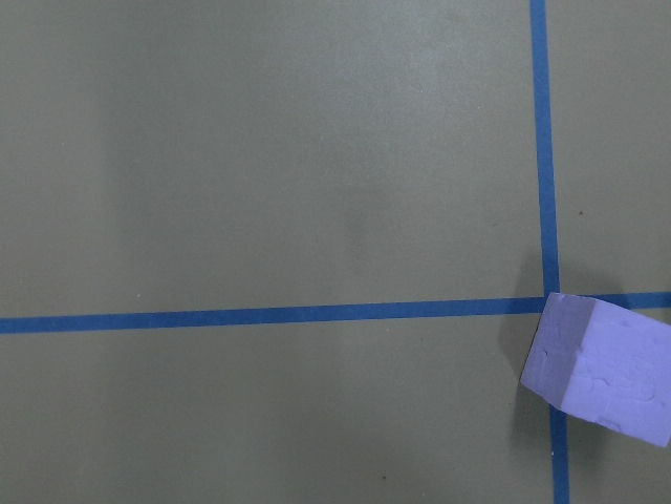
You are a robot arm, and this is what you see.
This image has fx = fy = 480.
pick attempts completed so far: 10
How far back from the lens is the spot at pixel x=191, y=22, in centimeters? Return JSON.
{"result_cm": 31.6}
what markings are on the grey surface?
straight blue lines that cross
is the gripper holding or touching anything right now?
no gripper fingers are visible, and nothing in view looks held.
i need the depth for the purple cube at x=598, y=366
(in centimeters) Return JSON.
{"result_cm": 24.6}
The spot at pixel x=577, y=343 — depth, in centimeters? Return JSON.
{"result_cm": 25.0}
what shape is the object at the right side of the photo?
it's shaped like a cube.
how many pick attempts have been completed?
10 pick attempts
